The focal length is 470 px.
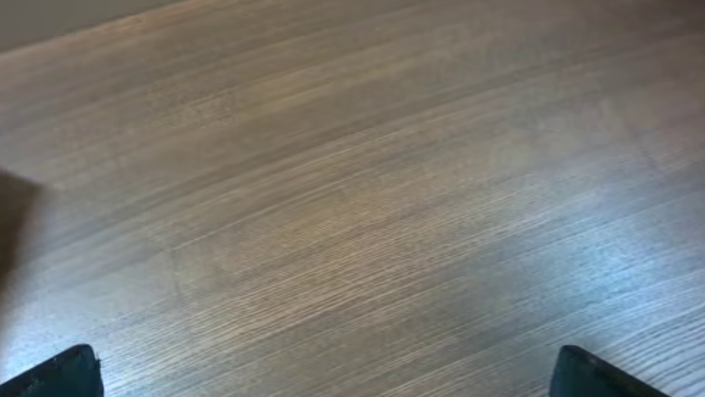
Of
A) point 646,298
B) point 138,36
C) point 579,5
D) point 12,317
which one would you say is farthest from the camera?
point 579,5

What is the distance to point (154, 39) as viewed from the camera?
19.62 inches

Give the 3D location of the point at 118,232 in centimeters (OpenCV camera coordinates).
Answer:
(-21.5, 3.1, 41.7)

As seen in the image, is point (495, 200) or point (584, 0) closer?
point (495, 200)

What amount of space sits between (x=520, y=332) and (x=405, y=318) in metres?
0.101

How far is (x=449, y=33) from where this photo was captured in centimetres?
52.7

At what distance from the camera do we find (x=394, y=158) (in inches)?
18.29

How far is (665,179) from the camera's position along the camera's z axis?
47.8 cm

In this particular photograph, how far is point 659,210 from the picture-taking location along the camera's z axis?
46.4 centimetres

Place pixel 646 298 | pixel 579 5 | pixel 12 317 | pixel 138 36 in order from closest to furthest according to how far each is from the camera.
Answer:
pixel 12 317 < pixel 646 298 < pixel 138 36 < pixel 579 5

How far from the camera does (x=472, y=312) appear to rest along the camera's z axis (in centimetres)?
41.4

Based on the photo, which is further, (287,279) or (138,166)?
(138,166)

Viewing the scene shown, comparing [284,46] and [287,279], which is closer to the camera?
[287,279]

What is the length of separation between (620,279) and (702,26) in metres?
0.338

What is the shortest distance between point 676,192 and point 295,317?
39.2 centimetres

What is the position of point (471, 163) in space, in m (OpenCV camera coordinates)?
(0.117, -0.035, 0.469)

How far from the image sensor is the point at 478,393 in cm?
39.0

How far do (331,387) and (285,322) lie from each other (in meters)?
0.066

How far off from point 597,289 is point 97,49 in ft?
1.824

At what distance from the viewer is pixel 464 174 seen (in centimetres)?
46.4

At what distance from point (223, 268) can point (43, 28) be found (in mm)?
328

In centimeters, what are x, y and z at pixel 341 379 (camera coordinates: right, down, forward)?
(-0.9, 15.0, 38.6)

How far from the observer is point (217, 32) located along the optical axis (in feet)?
1.664
